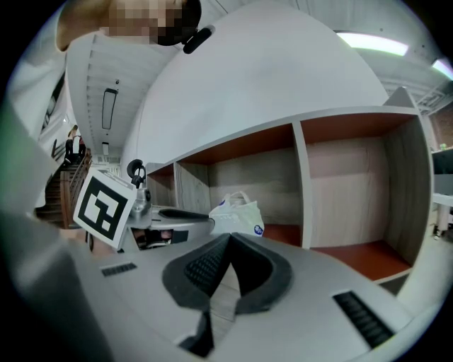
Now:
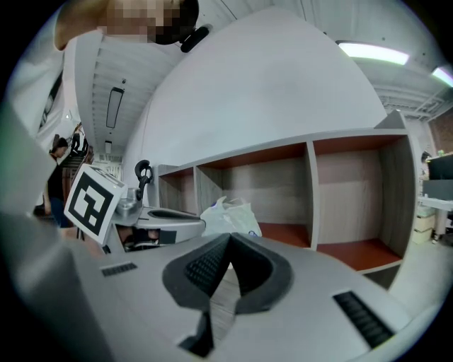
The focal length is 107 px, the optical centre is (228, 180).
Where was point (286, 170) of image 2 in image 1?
[275, 163]
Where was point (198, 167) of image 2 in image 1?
[179, 163]
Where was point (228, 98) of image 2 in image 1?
[214, 90]
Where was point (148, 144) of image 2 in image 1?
[143, 142]
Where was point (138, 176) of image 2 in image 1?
[130, 176]
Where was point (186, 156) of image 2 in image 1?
[174, 152]
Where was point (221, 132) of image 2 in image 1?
[207, 126]
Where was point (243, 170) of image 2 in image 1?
[229, 165]
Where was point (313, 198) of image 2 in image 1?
[302, 194]
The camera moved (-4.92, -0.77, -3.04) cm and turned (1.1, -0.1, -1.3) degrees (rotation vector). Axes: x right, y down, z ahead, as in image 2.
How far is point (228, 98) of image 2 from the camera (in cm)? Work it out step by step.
Same point in image 1: (214, 90)
Lens distortion: too large to triangulate
Depth ≈ 42.4 cm
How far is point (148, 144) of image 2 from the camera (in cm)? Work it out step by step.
Same point in image 1: (143, 142)
Lens distortion: too large to triangulate
Depth ≈ 100.4 cm
